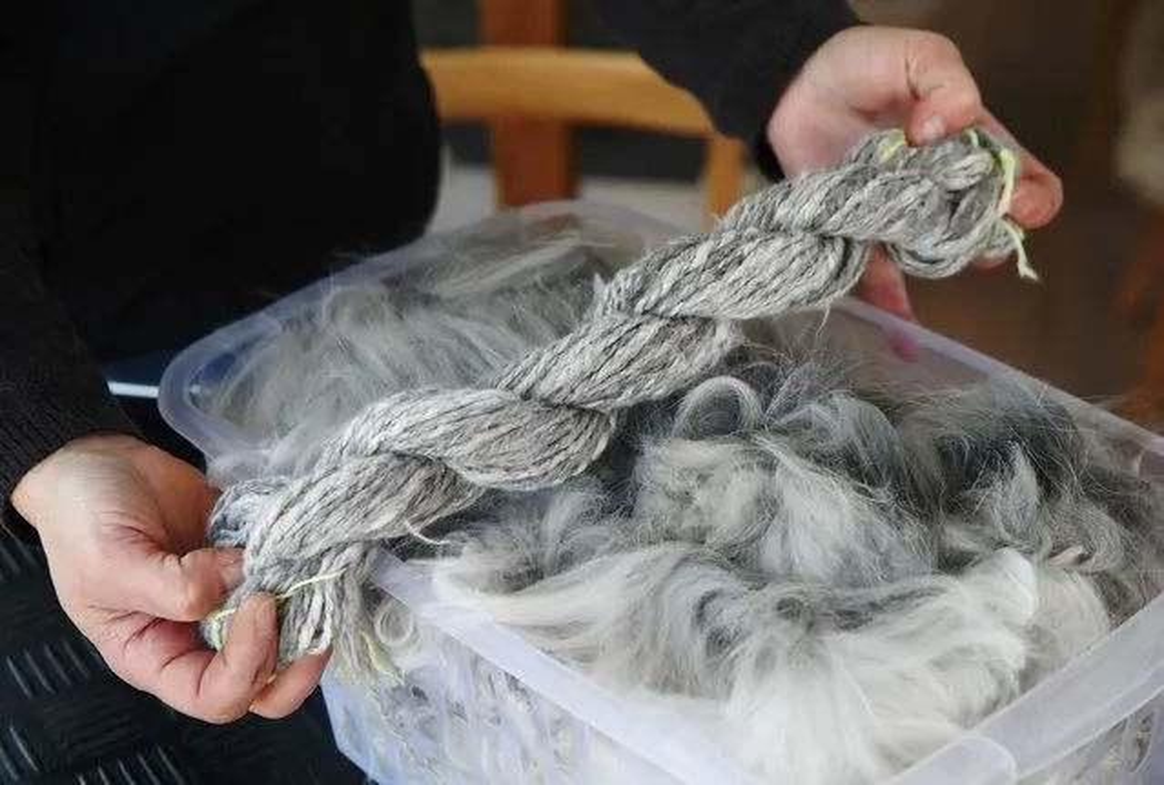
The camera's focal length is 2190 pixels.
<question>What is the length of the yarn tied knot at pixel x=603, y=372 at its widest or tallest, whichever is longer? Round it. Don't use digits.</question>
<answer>thirty-seven centimetres</answer>
